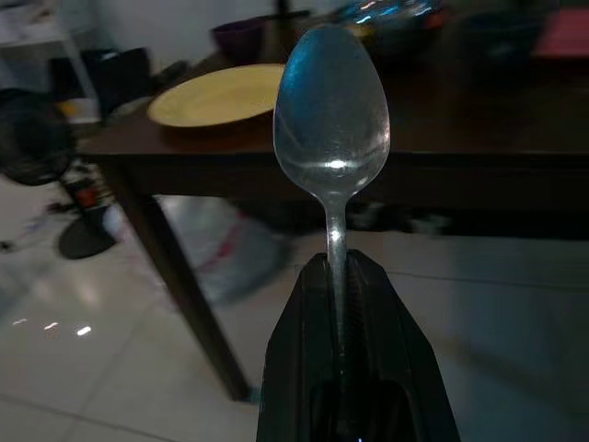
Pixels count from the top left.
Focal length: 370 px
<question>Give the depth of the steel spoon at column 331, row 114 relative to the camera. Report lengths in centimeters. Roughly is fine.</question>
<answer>Somewhere near 12 cm.</answer>
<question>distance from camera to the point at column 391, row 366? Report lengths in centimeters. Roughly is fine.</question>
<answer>Estimated at 7 cm.</answer>
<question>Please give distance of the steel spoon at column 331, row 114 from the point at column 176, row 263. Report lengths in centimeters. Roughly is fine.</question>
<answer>That's roughly 53 cm.</answer>
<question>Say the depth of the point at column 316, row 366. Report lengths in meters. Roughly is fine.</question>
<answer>0.07 m from the camera.</answer>
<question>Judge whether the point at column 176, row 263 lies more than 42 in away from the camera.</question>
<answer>no</answer>
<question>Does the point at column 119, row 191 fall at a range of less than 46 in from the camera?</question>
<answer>yes</answer>
